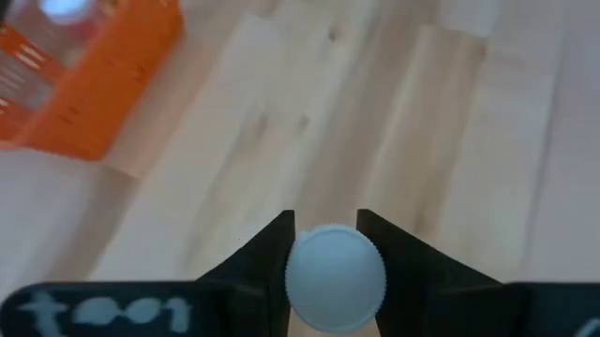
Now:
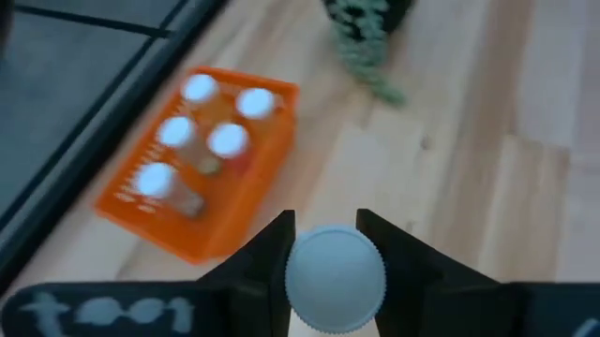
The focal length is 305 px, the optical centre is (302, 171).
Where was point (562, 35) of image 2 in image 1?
out of view
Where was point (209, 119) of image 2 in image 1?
out of view
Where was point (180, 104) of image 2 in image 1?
out of view
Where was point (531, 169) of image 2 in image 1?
[444, 61]
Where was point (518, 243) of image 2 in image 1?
[421, 139]
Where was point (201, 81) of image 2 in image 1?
out of view
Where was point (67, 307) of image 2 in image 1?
on the gripper
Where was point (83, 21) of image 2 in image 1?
out of view
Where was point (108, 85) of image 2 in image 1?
hidden
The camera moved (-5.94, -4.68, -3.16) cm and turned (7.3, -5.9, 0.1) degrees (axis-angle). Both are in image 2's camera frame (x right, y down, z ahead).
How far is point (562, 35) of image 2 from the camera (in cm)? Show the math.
Same point in image 1: out of view, so can't triangulate
Depth: about 27.8 cm
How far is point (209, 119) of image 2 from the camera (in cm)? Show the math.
Same point in image 1: out of view, so can't triangulate
Depth: about 27.2 cm
